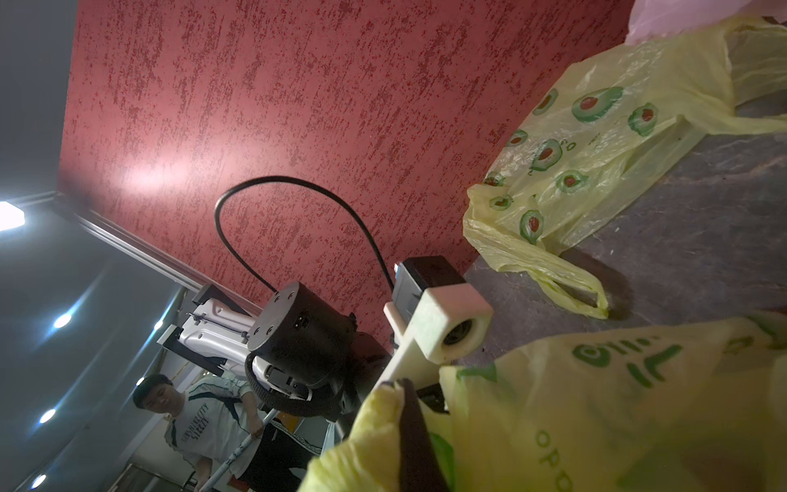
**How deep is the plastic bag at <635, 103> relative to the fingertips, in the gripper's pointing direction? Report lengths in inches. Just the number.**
12.5

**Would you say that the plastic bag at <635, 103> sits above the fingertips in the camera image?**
yes

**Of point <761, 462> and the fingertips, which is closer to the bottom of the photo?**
point <761, 462>

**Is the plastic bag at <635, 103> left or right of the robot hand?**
right

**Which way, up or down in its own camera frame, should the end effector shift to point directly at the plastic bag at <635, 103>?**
up

